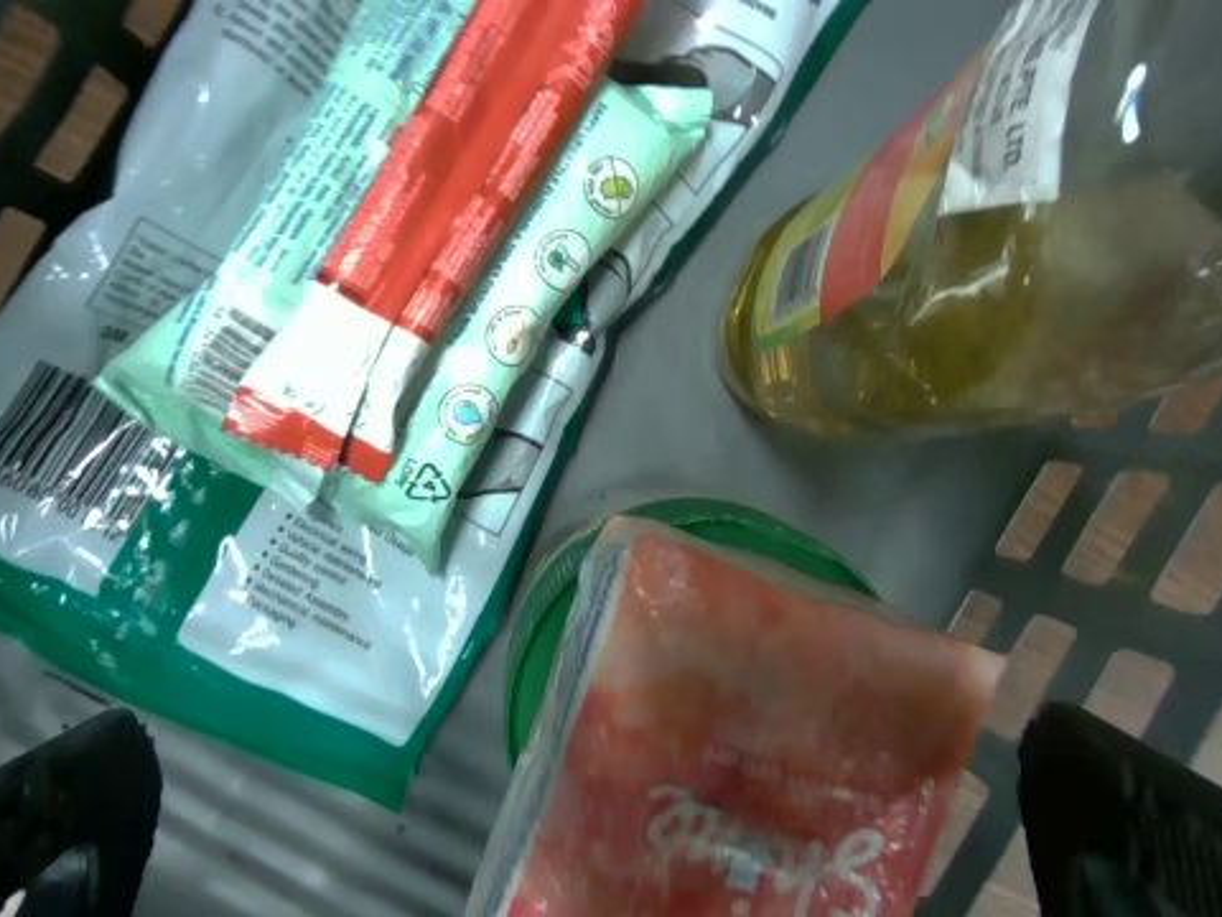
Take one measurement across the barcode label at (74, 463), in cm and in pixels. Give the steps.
Real size ≈ 2.7 cm
Edges: (51, 511), (105, 402)
Apparent size = sqrt((105 - 51)^2 + (511 - 402)^2) = 122 px
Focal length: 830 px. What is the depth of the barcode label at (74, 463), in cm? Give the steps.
Distance = focal length * real size / apparent size = 830 * 2.7 / 122 = 18.4 cm
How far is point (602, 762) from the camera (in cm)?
10.2
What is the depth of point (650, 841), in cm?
10.3
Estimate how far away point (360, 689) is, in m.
0.196
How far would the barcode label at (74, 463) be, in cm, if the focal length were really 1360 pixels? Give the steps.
Distance = focal length * real size / apparent size = 1360 * 2.7 / 122 = 30.1 cm
